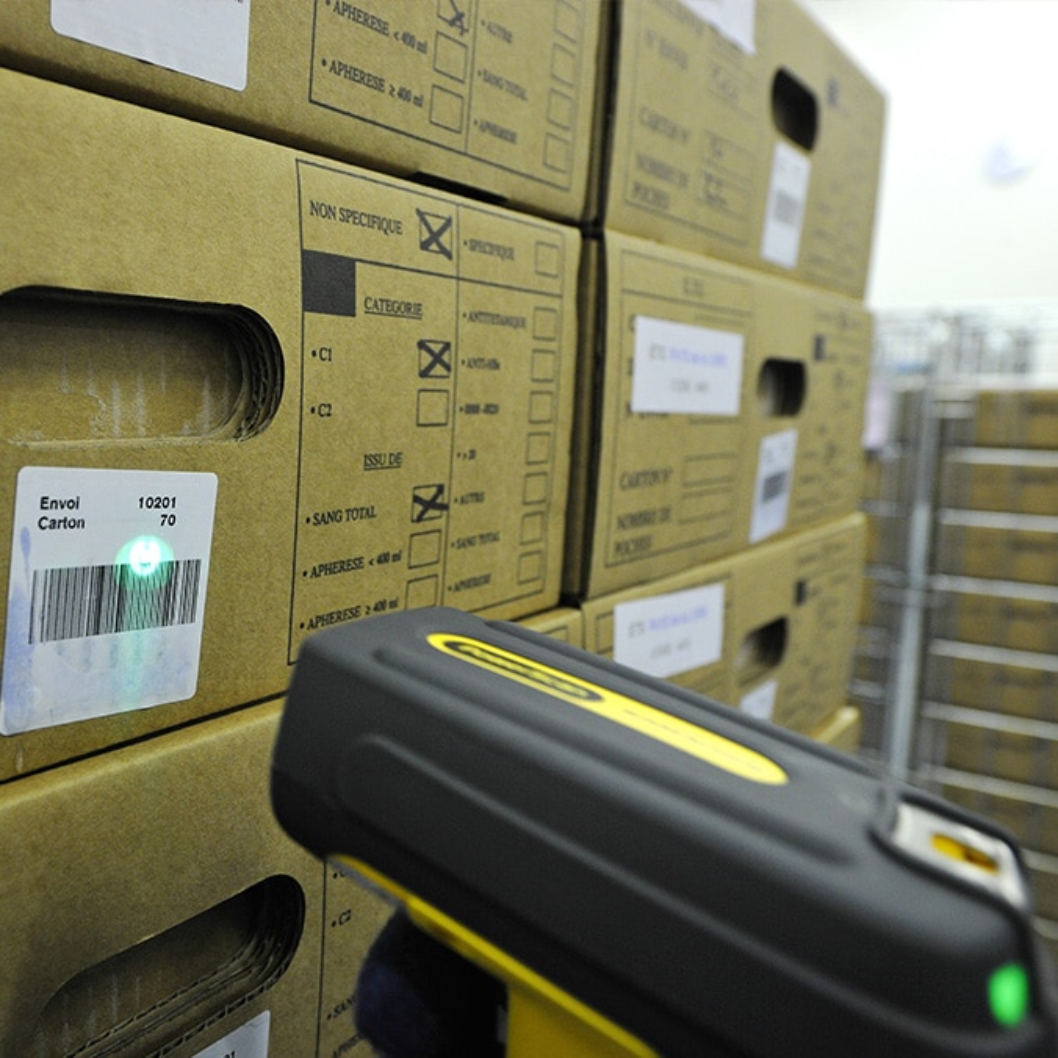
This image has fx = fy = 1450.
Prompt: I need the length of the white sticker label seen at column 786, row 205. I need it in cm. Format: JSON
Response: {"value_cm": 7.6}

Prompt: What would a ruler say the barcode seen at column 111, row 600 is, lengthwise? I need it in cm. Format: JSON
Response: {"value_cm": 6.5}

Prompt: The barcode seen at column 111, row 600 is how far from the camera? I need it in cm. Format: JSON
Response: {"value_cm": 56.4}

